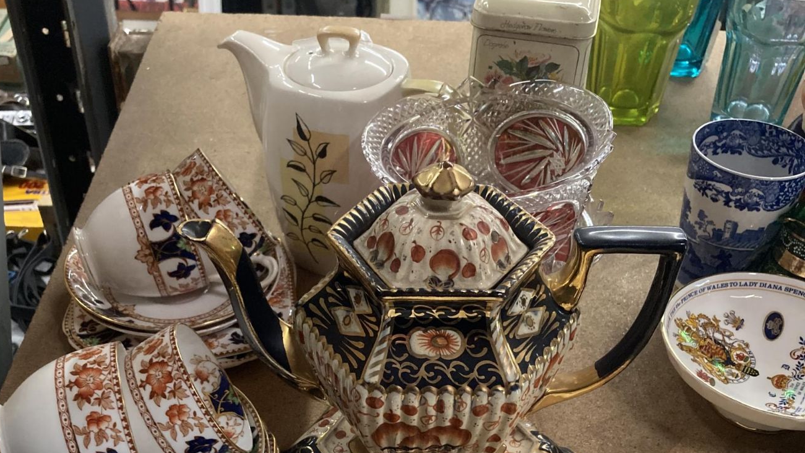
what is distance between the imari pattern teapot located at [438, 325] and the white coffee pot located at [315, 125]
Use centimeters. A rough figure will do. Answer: 28 centimeters
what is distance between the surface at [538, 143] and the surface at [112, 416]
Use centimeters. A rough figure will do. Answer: 35 centimeters
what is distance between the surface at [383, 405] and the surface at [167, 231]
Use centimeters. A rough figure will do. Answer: 28 centimeters
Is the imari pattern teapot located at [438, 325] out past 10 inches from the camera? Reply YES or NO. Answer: YES
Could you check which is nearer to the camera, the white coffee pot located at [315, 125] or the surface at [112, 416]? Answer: the surface at [112, 416]
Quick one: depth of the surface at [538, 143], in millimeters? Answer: 913 millimeters
